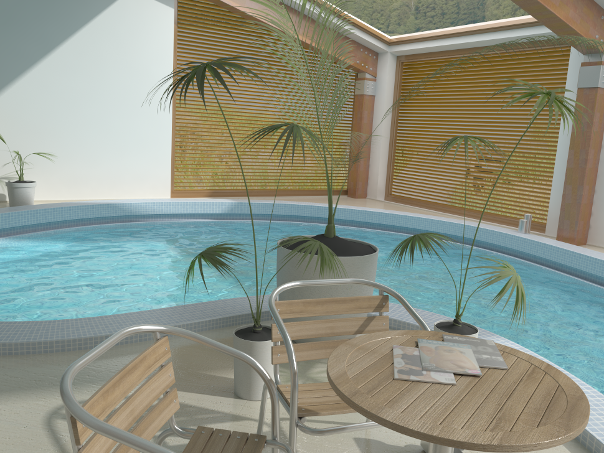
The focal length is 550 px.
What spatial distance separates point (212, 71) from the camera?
2.38 m

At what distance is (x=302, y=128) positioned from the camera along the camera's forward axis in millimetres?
2514

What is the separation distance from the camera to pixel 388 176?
1174 centimetres

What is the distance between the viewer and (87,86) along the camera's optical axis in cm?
888

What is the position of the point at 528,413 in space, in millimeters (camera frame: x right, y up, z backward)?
(558, -460, -1352)

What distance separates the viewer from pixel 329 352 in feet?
7.71

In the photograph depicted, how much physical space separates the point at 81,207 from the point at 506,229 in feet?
21.0

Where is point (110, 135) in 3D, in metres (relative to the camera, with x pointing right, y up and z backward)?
(-3.18, 1.50, -9.20)

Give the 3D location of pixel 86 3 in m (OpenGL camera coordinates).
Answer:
(-3.36, 3.49, -8.66)

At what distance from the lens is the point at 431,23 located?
16.0m

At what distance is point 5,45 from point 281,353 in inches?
314

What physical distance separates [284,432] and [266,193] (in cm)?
885

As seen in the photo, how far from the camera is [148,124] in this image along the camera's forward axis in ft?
31.2

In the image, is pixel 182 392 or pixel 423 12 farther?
pixel 423 12

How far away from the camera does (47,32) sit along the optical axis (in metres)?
8.44

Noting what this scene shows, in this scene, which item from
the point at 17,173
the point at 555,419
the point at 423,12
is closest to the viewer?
the point at 555,419

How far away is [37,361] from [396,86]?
971 centimetres

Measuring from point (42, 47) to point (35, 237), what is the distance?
3.07 metres

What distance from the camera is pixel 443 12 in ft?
52.1

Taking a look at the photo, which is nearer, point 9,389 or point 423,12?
point 9,389

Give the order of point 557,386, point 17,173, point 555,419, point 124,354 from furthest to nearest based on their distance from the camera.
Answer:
point 17,173 → point 124,354 → point 557,386 → point 555,419

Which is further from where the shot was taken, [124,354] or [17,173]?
[17,173]

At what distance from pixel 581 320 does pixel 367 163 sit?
7.07 metres
